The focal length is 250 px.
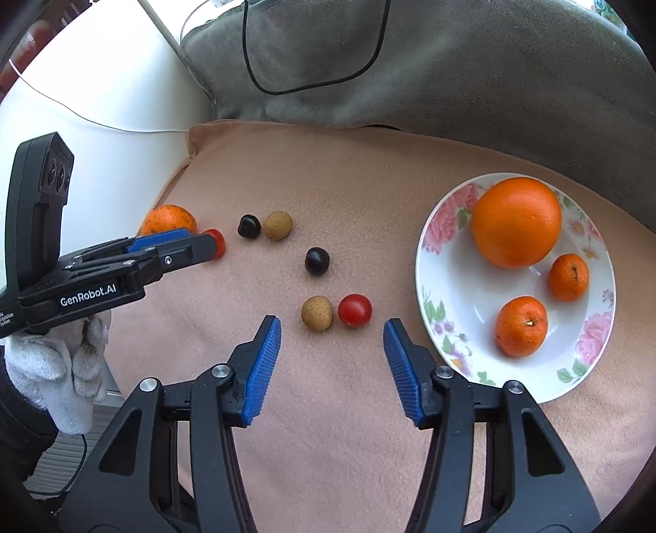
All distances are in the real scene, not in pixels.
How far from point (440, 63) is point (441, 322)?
193 mm

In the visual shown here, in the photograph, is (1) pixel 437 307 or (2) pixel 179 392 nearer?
(2) pixel 179 392

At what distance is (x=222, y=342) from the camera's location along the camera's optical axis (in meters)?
0.218

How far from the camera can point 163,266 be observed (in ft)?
0.416

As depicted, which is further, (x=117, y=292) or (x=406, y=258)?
(x=406, y=258)

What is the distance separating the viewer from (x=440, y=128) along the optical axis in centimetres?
20.5

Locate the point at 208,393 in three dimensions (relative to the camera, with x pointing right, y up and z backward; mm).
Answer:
(-37, -40, -62)

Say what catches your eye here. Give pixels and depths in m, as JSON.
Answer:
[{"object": "tan fruit", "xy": [317, 313], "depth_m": 0.184}, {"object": "floral plate", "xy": [455, 287], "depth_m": 0.167}]

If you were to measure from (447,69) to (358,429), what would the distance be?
28.0 cm

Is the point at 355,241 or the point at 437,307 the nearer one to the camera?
the point at 437,307

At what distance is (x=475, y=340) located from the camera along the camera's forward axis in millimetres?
145

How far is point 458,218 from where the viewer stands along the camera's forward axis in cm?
17.9

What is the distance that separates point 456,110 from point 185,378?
36.7 cm

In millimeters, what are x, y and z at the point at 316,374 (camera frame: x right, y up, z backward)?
(-10, -89, -182)

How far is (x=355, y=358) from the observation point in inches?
7.06

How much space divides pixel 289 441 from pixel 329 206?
0.711 ft

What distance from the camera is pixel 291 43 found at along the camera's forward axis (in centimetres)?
18.2

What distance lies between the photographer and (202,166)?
36.2cm
